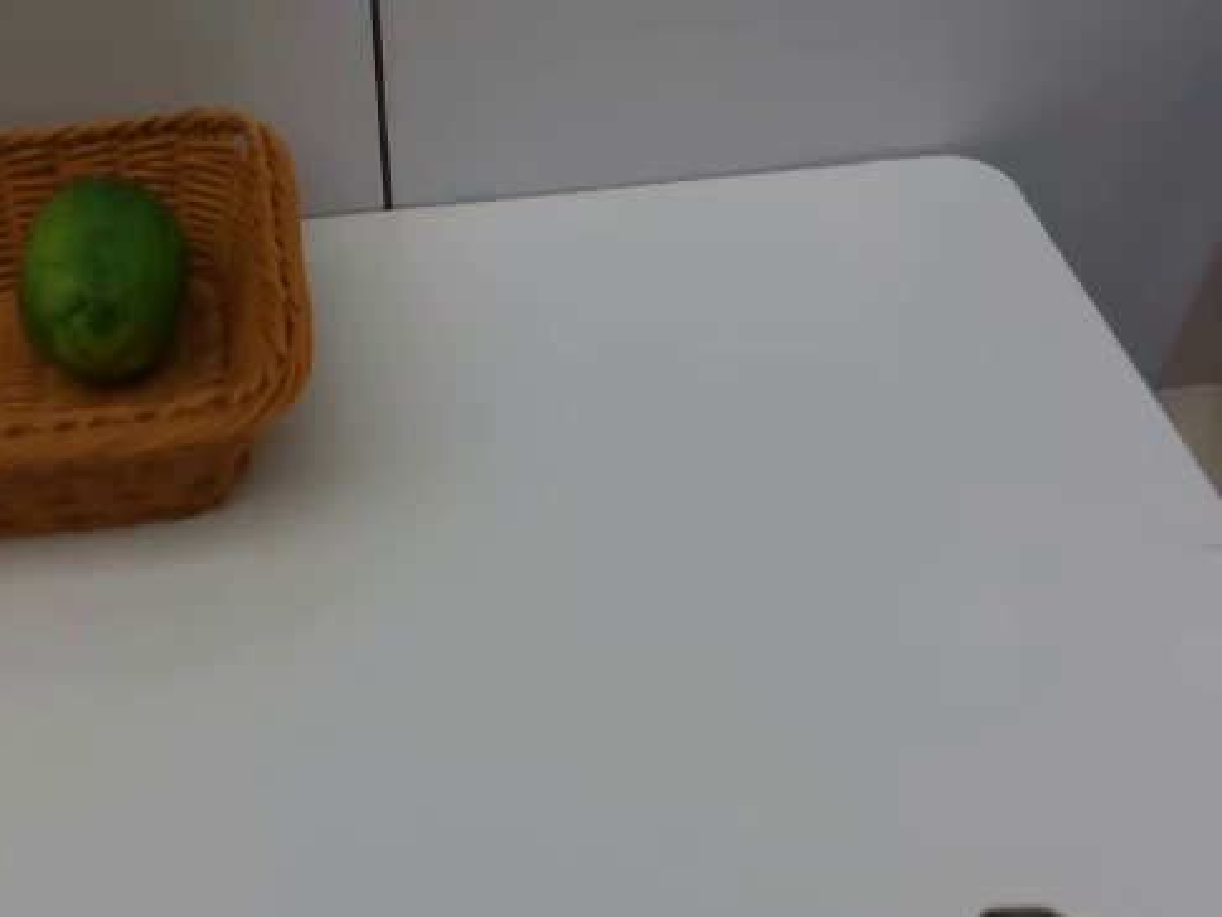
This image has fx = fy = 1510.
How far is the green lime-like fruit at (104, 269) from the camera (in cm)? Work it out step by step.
Real size: about 6.7 cm
Opposite edges: (86, 382), (120, 180)
Apparent size = sqrt((120 - 86)^2 + (382 - 180)^2) = 205 px
Depth = focal length * real size / apparent size = 1510 * 6.7 / 205 = 49.4 cm
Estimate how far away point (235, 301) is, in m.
0.543
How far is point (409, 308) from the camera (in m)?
0.577
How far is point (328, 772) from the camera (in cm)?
43.0
